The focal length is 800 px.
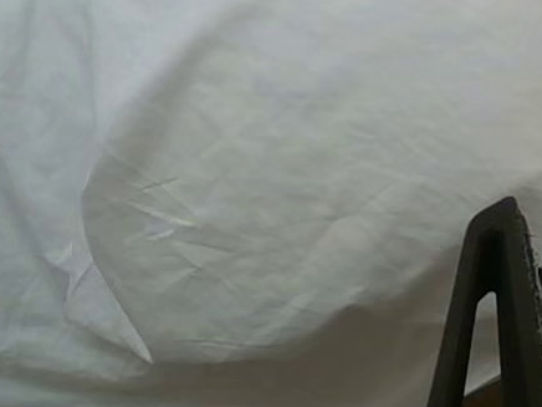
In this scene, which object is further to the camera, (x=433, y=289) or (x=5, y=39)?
(x=5, y=39)

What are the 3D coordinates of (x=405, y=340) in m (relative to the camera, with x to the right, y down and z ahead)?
(0.090, 0.091, 0.539)

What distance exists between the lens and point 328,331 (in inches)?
19.86

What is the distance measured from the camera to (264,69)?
482 mm

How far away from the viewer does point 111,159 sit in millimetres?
515

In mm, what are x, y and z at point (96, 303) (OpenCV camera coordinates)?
(-118, 71, 619)

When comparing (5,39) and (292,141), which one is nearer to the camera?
(292,141)

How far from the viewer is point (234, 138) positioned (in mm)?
493

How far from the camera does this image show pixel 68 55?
0.630 meters

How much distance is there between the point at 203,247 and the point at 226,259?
0.016 m

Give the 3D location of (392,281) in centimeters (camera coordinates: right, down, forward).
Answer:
(7.1, 4.5, 47.4)

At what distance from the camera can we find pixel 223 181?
50.0cm

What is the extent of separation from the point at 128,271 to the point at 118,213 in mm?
38

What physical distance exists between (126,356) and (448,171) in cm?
33.3

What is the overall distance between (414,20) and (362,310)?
0.170 m

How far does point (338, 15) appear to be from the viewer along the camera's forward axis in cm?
46.8

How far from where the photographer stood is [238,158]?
494 millimetres

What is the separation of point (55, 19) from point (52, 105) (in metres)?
0.059

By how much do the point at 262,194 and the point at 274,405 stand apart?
0.785 feet

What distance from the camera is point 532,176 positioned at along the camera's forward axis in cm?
43.0
